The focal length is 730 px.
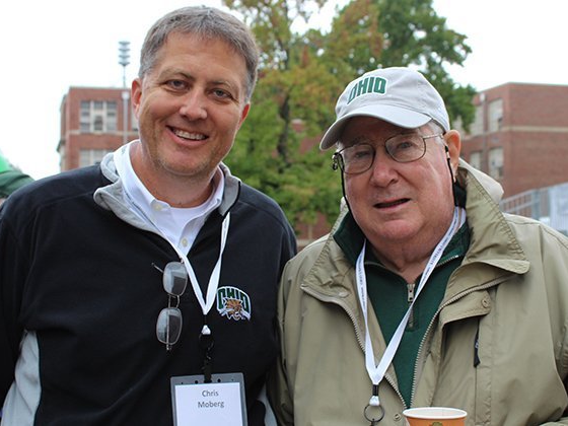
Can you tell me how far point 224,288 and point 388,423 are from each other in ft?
2.63

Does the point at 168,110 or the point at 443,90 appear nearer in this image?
the point at 168,110

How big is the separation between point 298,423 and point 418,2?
1305 inches

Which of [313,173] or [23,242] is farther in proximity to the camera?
[313,173]

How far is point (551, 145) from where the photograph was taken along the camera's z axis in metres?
50.7

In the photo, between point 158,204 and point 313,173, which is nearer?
point 158,204

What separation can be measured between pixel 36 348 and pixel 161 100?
1.02 m

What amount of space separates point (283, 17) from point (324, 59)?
1941 millimetres

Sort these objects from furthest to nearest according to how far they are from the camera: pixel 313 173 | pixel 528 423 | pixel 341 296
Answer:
pixel 313 173 → pixel 341 296 → pixel 528 423

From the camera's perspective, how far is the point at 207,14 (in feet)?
9.11

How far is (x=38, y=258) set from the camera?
2.65 m

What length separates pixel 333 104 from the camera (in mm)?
23556

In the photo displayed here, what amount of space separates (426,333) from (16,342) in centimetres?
152

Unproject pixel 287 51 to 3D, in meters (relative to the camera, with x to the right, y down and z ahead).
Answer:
(0.12, -5.41, 24.24)

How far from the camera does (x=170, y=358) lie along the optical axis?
267cm

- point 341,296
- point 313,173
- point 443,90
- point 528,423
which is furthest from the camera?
point 443,90

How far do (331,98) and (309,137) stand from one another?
1.47m

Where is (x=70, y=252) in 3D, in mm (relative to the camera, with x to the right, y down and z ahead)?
(-784, 143, 2676)

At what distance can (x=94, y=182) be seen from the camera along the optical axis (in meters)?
2.81

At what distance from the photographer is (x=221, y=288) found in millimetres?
2828

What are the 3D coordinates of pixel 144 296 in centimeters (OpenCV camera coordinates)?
(-52, 31, 269)

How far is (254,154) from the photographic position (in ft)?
75.6

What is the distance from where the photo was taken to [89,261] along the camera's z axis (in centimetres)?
269
